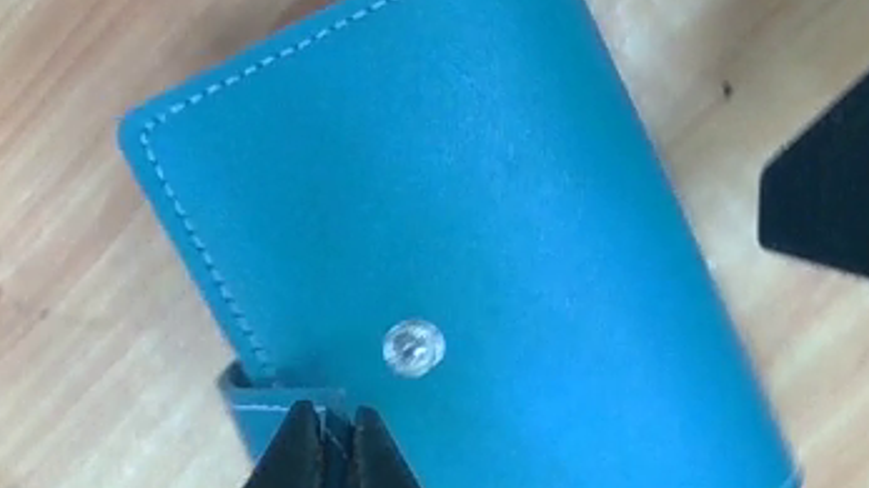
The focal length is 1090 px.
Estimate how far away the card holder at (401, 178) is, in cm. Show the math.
True size: about 7.5 cm
Opposite edges: (230, 409), (675, 201)
Size in pixels = sqrt((675 - 230)^2 + (409 - 201)^2) = 491 px
Depth = focal length * true size / size in pixels = 1090 * 7.5 / 491 = 16.6 cm
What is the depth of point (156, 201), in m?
0.162
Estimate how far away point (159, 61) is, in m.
0.185
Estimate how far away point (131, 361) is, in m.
0.198
